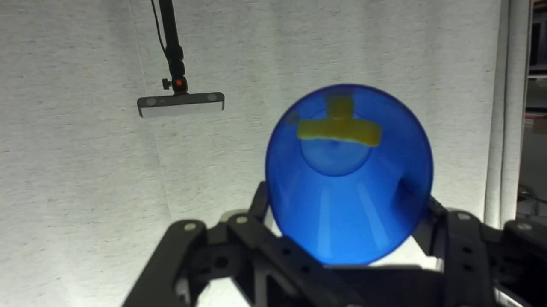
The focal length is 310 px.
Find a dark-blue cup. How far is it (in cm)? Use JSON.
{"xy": [342, 222], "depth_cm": 15.5}
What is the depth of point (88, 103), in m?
1.041
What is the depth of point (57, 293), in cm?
111.7
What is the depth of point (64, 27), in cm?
98.7
